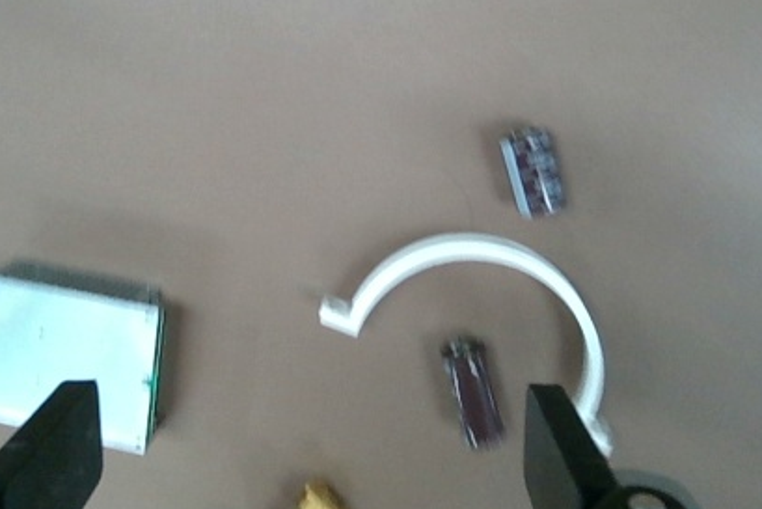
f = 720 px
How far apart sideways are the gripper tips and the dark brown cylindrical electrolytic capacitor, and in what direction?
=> Right 78 millimetres.
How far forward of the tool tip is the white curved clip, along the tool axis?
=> About 286 millimetres.
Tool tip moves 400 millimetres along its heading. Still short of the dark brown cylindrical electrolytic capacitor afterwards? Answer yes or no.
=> No.
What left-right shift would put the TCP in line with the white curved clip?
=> Right 2 millimetres.
